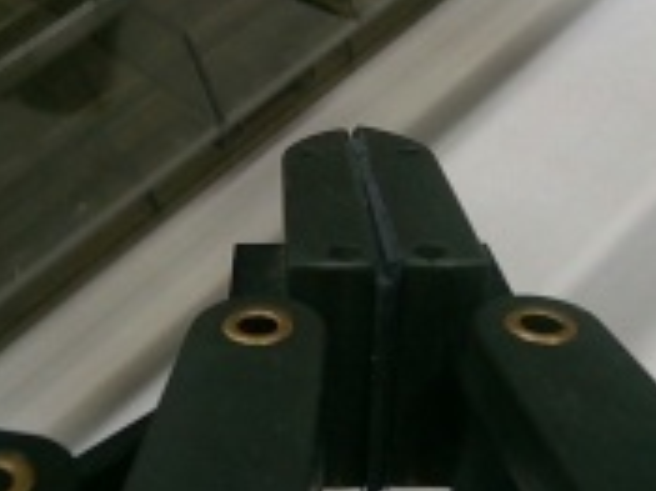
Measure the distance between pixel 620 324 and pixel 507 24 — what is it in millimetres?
106

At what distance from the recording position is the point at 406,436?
0.091m

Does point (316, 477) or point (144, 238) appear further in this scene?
point (144, 238)

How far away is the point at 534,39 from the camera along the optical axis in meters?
0.227

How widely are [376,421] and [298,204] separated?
0.027 m

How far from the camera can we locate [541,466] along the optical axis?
6.4cm

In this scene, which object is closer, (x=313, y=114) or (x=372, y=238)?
(x=372, y=238)

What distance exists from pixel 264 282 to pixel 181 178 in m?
0.124

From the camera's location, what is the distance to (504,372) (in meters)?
0.072

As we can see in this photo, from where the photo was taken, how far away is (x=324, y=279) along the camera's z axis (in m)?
0.084

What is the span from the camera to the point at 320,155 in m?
0.113

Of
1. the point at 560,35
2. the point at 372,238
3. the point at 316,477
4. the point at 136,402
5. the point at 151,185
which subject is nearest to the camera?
the point at 316,477

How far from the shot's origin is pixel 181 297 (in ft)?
0.643

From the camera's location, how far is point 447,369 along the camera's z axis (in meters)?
0.088

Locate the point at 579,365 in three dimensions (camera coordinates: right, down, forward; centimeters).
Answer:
(2.2, 1.1, 7.3)

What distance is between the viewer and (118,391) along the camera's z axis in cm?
18.2

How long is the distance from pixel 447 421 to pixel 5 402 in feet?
0.434

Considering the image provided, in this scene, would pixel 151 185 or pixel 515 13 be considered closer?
pixel 151 185

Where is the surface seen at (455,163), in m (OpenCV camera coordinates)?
(0.031, -0.021, 0.204)

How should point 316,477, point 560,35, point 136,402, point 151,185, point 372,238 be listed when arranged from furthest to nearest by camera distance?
1. point 560,35
2. point 151,185
3. point 136,402
4. point 372,238
5. point 316,477

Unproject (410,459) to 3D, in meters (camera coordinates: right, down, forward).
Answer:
(0.009, 0.024, 0.092)

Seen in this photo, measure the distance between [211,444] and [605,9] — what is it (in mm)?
204
